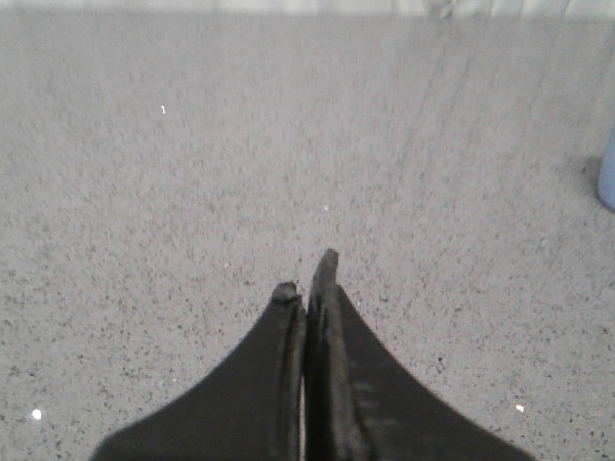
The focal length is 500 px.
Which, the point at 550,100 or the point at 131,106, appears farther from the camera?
the point at 550,100

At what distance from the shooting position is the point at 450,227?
1.249 ft

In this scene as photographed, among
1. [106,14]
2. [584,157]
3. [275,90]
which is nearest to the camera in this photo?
[584,157]

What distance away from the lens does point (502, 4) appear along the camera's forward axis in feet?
2.427

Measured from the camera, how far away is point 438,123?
501mm

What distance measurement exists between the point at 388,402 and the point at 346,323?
0.089ft

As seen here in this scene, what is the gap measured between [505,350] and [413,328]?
0.177 ft

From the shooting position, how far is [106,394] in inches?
10.68

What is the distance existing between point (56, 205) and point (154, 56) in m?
0.280

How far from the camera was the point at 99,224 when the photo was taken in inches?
14.57

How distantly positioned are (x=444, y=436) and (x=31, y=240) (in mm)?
359

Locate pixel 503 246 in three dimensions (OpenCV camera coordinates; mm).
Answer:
(144, 11, 368)

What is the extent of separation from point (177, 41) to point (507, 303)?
1.667 ft

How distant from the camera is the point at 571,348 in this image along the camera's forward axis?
0.994 feet

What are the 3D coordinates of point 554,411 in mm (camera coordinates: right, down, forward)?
(131, 96, 273)

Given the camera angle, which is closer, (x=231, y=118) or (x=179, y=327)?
(x=179, y=327)

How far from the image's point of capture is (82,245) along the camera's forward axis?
0.354 meters

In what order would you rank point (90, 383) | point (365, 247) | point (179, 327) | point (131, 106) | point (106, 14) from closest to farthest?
point (90, 383)
point (179, 327)
point (365, 247)
point (131, 106)
point (106, 14)

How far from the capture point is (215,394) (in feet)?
0.241

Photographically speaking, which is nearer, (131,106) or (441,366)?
(441,366)

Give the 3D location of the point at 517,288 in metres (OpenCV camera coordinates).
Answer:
(0.140, 0.038, 0.338)

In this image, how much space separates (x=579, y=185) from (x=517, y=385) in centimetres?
22.3

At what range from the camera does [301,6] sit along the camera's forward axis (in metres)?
0.720
